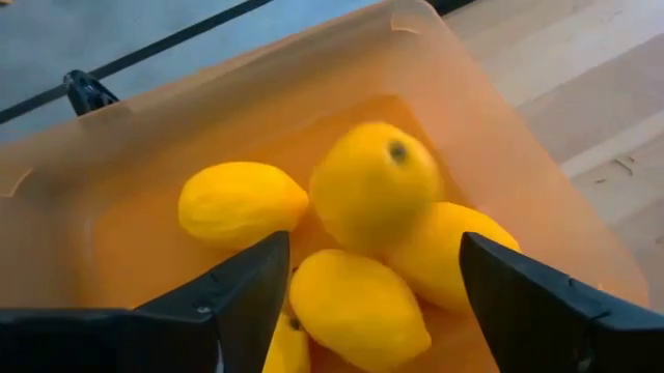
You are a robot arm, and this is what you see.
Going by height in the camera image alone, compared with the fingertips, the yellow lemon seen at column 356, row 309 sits lower.
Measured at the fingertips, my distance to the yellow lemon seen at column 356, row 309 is 2.0 inches.
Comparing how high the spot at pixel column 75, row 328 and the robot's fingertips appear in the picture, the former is lower.
